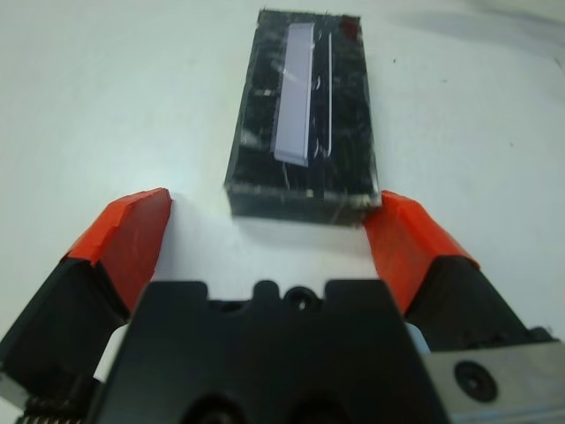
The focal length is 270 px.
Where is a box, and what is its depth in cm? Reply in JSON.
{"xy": [303, 165], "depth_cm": 10.6}
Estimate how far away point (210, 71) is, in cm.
15.6
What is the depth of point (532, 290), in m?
0.106
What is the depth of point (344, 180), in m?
0.104
